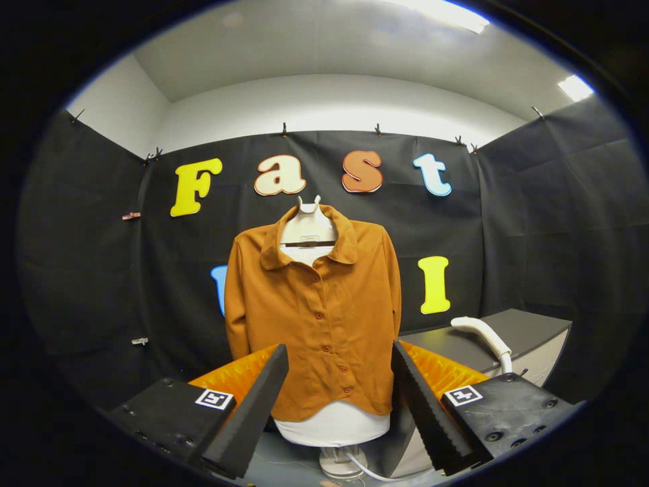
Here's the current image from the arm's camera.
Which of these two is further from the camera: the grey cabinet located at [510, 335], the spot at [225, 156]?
the spot at [225, 156]
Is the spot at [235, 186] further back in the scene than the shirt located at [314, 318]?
yes
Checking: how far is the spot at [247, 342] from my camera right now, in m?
approximately 0.451 m
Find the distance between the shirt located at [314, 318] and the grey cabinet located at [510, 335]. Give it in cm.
approximately 55.2 cm
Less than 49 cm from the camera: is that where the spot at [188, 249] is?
no
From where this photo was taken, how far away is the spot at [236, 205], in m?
approximately 0.942 m
